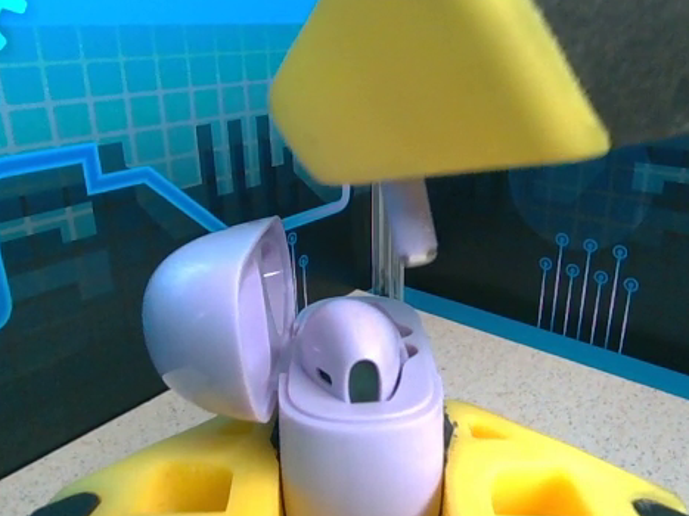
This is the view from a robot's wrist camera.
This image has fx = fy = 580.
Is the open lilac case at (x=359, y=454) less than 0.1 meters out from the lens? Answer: Yes
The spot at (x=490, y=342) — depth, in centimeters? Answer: 76.0 centimeters
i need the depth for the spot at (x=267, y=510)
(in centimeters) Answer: 6.7 centimeters
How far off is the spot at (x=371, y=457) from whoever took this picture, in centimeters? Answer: 6.4 centimeters
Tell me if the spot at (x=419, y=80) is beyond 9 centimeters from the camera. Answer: No
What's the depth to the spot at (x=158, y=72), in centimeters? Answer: 58.3 centimeters
